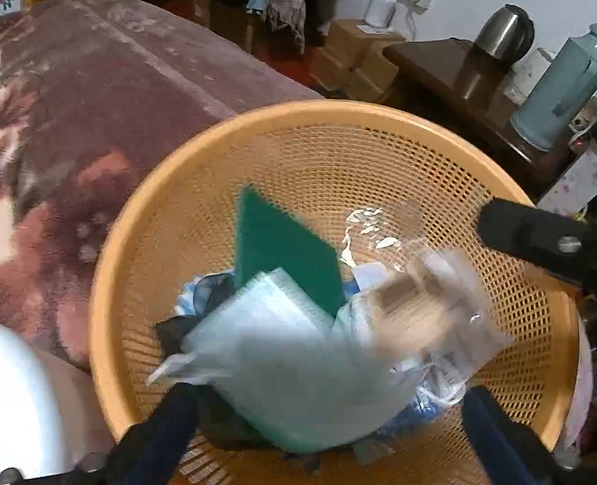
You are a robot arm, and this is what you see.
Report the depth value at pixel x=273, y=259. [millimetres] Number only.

203

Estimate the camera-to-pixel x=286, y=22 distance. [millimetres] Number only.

1196

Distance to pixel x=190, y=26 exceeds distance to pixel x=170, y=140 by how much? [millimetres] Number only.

217

